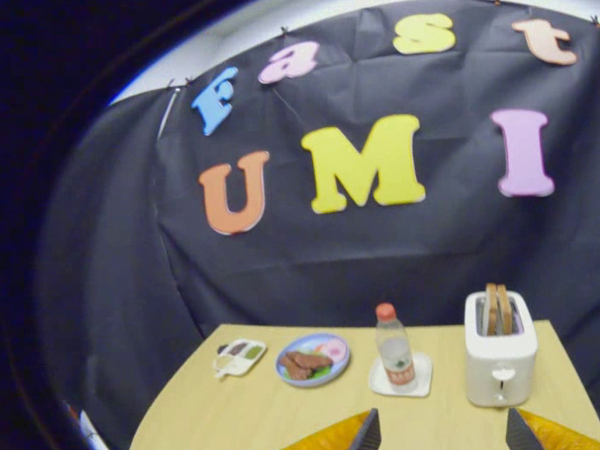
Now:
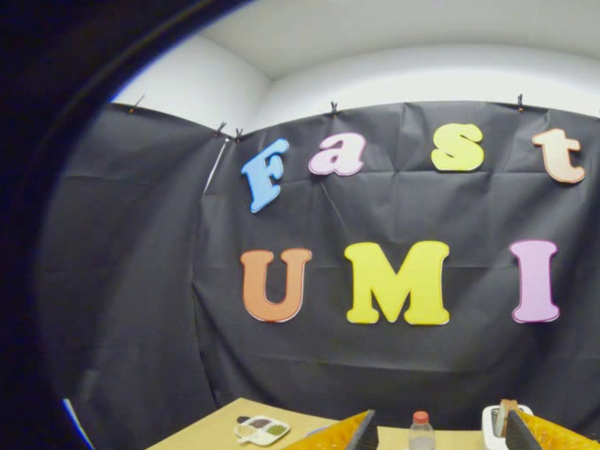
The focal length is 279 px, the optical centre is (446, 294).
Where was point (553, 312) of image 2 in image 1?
[547, 185]
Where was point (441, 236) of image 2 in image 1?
[409, 110]
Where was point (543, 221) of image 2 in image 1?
[530, 95]
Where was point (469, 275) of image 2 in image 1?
[445, 147]
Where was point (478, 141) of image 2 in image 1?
[447, 27]
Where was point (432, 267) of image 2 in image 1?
[400, 141]
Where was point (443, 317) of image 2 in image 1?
[418, 193]
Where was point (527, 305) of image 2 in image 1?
[515, 177]
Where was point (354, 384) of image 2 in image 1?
[329, 282]
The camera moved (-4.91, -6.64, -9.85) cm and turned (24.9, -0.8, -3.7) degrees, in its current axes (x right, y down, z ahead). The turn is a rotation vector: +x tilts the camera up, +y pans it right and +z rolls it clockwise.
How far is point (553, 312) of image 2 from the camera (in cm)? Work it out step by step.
Same point in image 1: (547, 185)
Lens distortion: too large to triangulate
Depth ≈ 87.6 cm
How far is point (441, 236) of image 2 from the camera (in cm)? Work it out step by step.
Same point in image 1: (409, 110)
Lens distortion: too large to triangulate
Depth ≈ 90.7 cm
